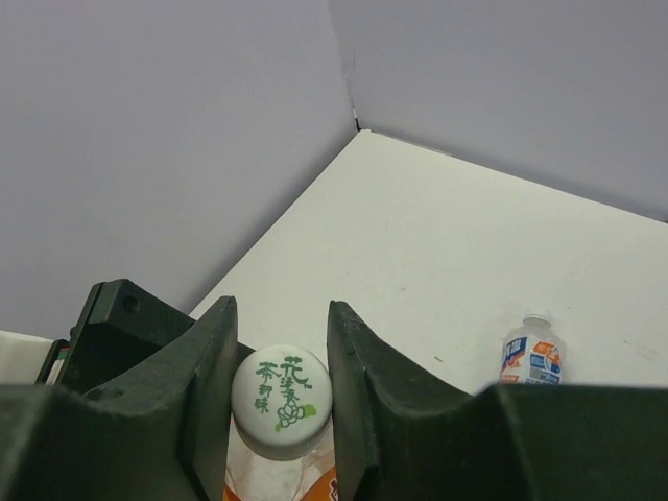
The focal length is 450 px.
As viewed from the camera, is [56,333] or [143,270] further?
[143,270]

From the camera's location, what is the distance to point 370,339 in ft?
0.351

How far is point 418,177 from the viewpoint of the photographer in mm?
845

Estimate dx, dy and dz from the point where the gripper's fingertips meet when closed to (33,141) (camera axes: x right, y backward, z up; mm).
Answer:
(-323, -331, 142)

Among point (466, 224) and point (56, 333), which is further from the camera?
point (466, 224)

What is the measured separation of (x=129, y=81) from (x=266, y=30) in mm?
239

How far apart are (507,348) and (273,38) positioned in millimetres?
557

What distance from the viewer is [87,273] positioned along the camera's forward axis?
0.596m

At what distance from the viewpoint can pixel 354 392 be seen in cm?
9.6

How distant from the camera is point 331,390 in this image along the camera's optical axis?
0.419ft

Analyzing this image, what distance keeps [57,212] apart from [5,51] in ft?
0.618

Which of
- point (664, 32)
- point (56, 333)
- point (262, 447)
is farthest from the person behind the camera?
point (56, 333)

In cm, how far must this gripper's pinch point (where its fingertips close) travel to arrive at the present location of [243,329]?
61.0

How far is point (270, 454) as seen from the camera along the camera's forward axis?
120 millimetres

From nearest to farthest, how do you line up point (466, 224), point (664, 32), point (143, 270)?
point (664, 32), point (143, 270), point (466, 224)

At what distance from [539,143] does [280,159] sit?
0.422m

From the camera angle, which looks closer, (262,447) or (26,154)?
(262,447)

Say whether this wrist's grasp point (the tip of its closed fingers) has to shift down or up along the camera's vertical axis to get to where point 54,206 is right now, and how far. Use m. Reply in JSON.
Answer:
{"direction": "up", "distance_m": 0.073}

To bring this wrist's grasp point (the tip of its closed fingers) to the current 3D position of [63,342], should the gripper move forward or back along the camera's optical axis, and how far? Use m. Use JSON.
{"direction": "forward", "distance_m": 0.032}

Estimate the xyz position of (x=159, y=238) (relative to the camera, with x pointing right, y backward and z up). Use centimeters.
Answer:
(-26.8, -67.2, 1.8)

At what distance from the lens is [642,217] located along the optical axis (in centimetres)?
70.2

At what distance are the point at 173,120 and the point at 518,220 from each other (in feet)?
1.796

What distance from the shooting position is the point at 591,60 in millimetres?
583

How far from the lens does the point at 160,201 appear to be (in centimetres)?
64.7

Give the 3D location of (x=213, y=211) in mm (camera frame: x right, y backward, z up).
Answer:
(-201, -738, 65)

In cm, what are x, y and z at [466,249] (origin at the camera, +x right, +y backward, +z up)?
(20.5, -73.4, 0.1)

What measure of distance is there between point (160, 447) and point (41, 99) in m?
0.542
